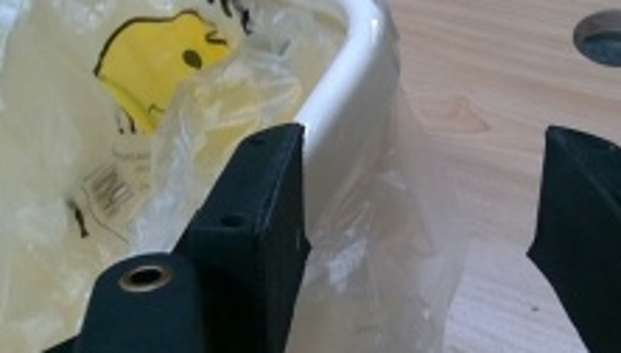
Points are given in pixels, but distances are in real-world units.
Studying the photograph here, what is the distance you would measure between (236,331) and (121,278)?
0.01m

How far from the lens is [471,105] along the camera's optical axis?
0.32 meters

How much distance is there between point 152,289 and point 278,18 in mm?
121

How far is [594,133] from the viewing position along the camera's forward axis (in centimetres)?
29.3

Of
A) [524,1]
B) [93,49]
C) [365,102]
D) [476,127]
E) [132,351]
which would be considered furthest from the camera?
[524,1]

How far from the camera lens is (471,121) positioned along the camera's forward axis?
0.32m

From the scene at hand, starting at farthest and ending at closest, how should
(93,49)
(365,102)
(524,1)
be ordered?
1. (524,1)
2. (93,49)
3. (365,102)

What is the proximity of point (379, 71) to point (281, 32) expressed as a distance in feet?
0.16

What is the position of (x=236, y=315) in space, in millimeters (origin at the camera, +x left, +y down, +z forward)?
(8, 16, 74)

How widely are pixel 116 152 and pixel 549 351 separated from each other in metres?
0.19

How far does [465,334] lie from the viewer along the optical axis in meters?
0.25

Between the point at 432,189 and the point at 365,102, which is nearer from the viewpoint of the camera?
the point at 365,102

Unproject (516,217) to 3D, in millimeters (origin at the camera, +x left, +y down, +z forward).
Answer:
(-96, 19, 276)

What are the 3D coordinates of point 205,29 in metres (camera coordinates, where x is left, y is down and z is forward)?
(0.034, -0.049, 0.202)

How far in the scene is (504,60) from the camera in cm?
33.7

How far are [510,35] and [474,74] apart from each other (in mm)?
39

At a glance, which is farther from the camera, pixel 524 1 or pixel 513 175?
pixel 524 1

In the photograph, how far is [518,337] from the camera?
0.24 m

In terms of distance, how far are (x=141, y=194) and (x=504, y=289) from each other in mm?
161

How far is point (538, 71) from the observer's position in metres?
0.33

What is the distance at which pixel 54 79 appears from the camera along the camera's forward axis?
222mm

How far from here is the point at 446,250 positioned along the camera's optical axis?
0.895ft

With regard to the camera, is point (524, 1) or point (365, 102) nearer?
point (365, 102)
